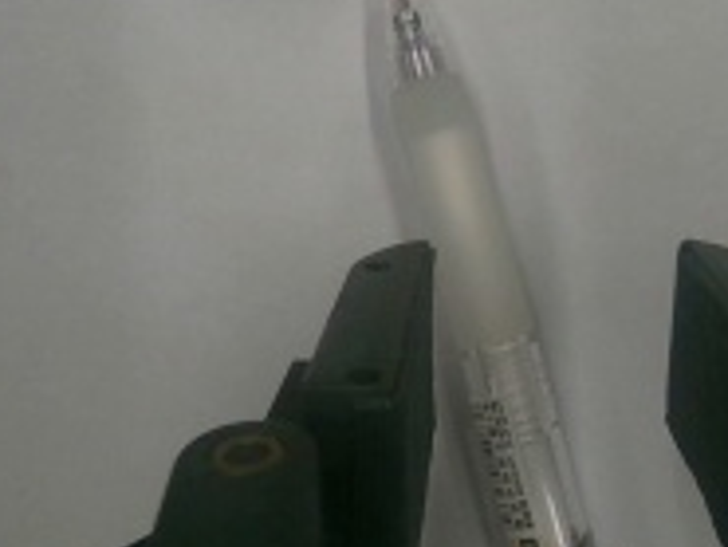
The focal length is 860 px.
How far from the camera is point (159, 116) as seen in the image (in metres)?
0.129

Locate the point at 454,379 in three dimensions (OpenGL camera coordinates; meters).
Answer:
(0.013, -0.015, -0.121)

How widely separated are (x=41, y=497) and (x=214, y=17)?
2.90 inches

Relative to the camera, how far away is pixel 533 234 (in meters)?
0.129

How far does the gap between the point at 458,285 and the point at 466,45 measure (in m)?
0.037

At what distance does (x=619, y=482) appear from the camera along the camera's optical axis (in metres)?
0.128

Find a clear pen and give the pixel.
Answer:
[497, 391]

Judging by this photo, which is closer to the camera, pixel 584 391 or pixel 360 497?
pixel 360 497

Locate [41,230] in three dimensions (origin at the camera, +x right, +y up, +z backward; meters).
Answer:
(-0.046, 0.006, -0.129)

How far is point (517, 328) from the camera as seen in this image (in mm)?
121

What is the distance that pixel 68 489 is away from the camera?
12.7 centimetres

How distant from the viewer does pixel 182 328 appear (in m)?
0.128

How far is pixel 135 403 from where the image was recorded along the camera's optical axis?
0.419 feet

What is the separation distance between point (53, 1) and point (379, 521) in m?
0.096

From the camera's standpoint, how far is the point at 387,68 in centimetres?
12.9

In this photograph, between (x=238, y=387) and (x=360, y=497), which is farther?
(x=238, y=387)

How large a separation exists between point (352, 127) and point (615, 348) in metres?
0.052
